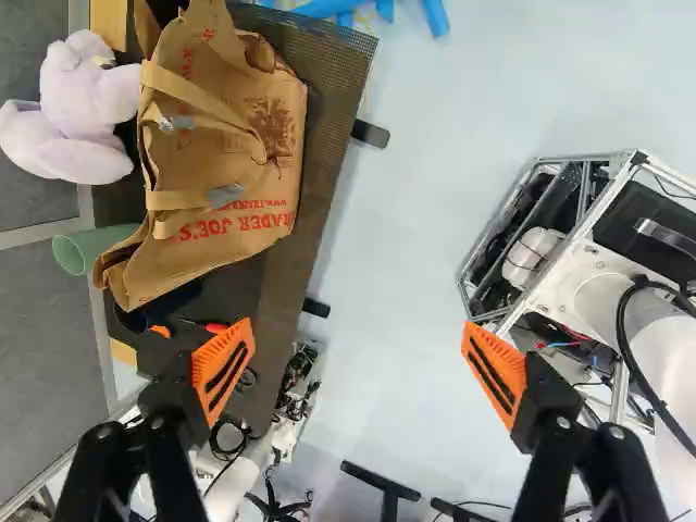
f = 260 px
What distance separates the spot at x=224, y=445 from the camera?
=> roughly 1144 mm
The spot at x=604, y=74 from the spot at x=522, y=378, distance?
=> roughly 1214 mm
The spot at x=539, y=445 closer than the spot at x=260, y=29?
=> yes
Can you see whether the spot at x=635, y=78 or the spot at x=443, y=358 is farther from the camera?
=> the spot at x=443, y=358
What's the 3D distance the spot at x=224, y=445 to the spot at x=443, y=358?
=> roughly 1109 mm
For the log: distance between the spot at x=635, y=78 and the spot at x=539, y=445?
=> roughly 1284 mm
